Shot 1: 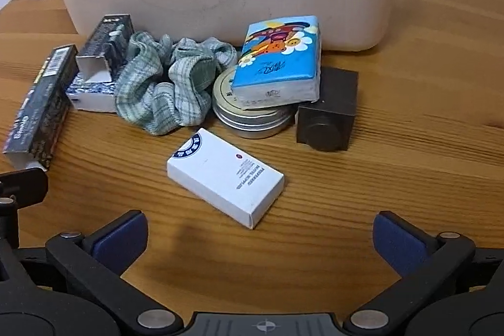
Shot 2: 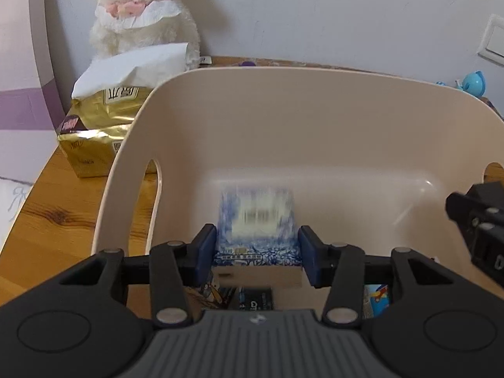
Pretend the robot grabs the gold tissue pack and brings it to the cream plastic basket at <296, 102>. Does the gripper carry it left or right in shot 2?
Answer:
right
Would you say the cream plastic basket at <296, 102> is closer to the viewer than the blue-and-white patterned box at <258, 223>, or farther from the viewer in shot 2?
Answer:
farther
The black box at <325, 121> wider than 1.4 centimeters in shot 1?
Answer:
yes
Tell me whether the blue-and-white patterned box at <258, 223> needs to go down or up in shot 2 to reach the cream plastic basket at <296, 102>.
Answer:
up
